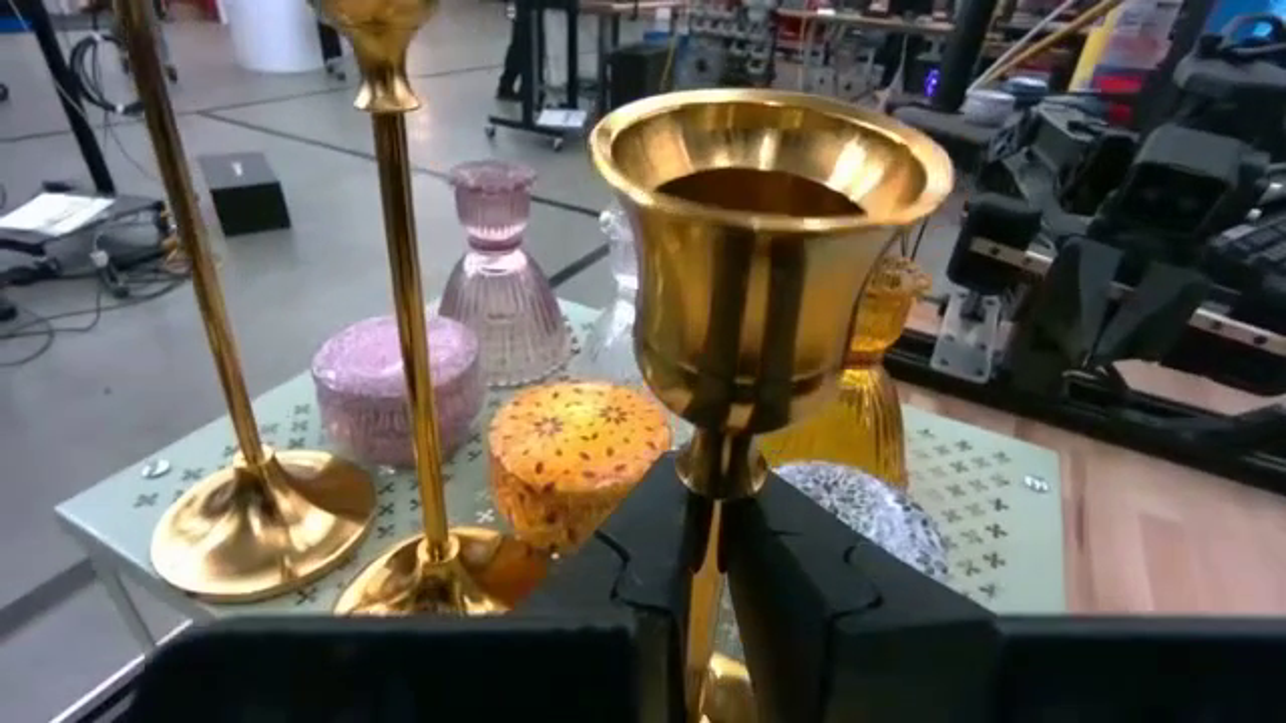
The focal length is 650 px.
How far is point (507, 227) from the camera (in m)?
0.278
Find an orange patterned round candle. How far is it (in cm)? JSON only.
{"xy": [569, 460], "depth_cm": 21.2}
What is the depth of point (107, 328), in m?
2.311
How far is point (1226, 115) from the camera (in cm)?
38.0
